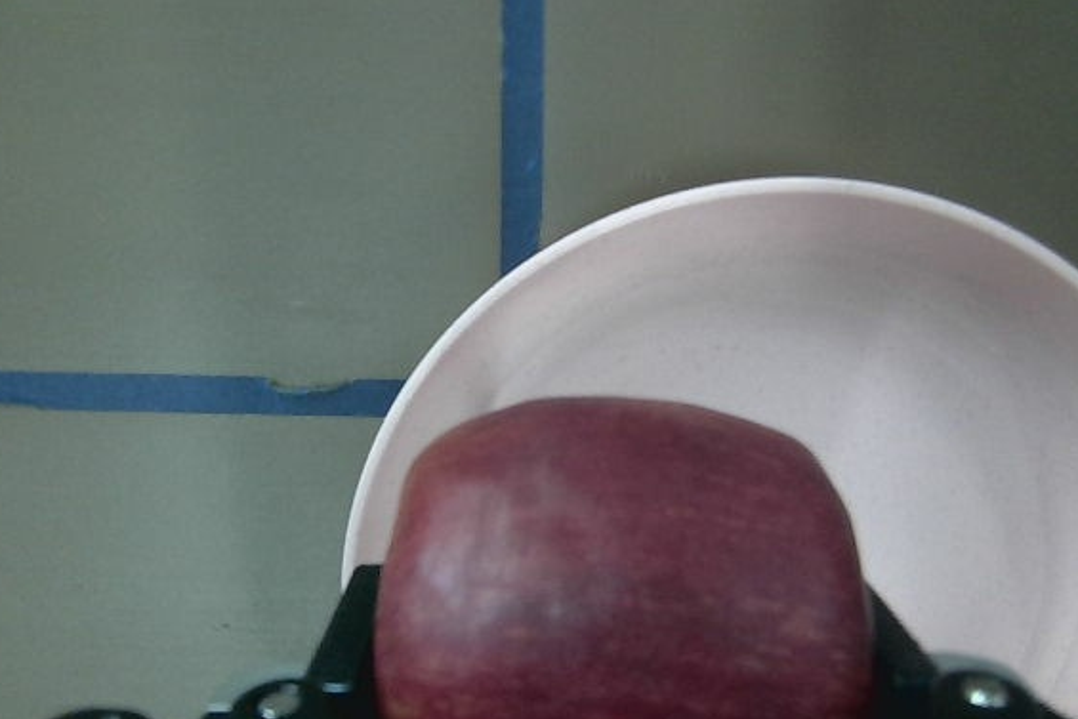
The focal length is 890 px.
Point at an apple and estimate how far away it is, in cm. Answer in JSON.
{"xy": [624, 645], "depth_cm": 11.1}
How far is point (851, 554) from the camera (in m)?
0.125
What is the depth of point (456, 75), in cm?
21.0
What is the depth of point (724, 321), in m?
0.210
